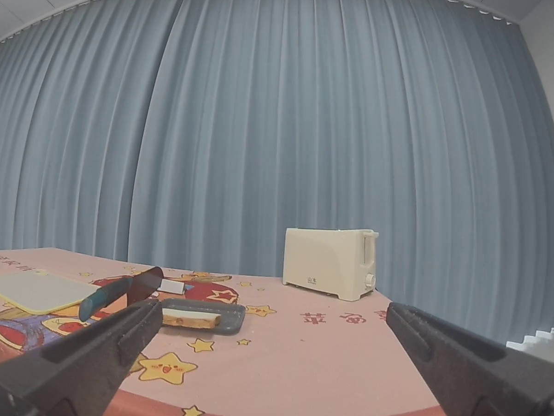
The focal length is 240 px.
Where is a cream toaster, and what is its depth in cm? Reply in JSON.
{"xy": [321, 260], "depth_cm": 55.5}
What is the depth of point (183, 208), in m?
1.264
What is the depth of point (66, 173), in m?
1.293
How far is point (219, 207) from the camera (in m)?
1.236
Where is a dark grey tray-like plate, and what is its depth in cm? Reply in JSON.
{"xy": [232, 314], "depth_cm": 37.5}
